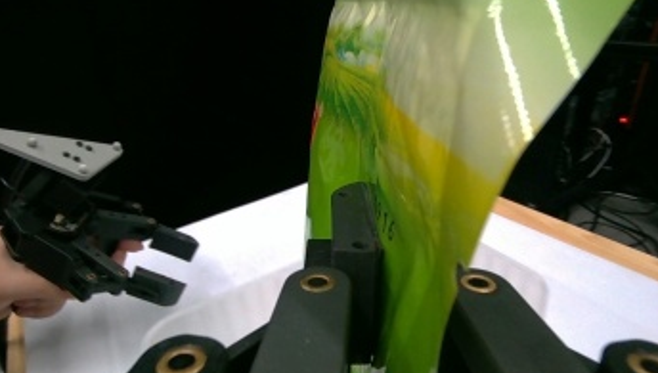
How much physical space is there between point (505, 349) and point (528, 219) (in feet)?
1.63

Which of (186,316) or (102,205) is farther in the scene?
(102,205)

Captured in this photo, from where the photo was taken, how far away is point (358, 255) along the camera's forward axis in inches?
3.18

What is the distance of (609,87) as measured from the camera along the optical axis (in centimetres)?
160.2

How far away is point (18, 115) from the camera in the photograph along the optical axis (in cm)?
89.6

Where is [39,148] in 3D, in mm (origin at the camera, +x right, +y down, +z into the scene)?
(-196, -26, 285)

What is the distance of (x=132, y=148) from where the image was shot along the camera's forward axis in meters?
1.04

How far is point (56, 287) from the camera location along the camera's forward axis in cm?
30.2

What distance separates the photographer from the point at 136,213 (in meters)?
0.37

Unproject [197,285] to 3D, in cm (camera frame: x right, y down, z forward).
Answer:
(-13.7, 10.5, 43.6)

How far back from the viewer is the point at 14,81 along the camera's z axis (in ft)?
2.86

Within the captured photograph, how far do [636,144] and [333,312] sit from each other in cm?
199.9

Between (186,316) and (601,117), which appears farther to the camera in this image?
(601,117)

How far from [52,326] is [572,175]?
1.75m

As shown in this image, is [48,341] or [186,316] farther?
[48,341]

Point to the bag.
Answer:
(431,165)

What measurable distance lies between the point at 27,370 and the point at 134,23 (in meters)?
0.81

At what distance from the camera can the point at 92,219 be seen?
339 millimetres
